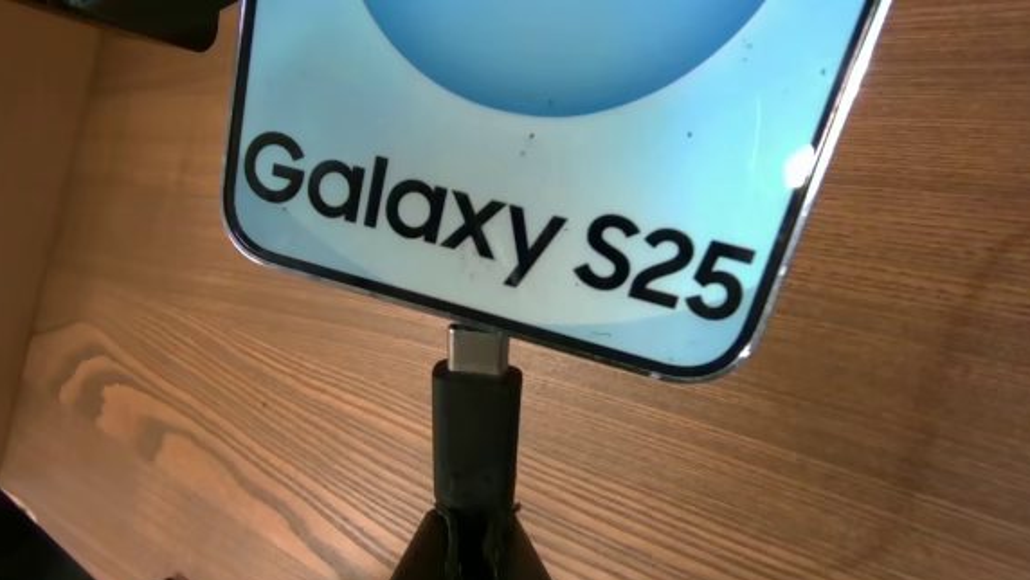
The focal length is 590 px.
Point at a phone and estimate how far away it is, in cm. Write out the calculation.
Location: (533, 164)
Endpoints: (224, 190), (814, 190)
Size in the image = 814 - 224 = 590 px
Physical size ≈ 7.0 cm
Depth = focal length · physical size / size in the image = 590 · 7.0 / 590 = 7.0 cm
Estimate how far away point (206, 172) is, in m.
0.58
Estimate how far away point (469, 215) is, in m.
0.07
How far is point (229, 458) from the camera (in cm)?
50.1
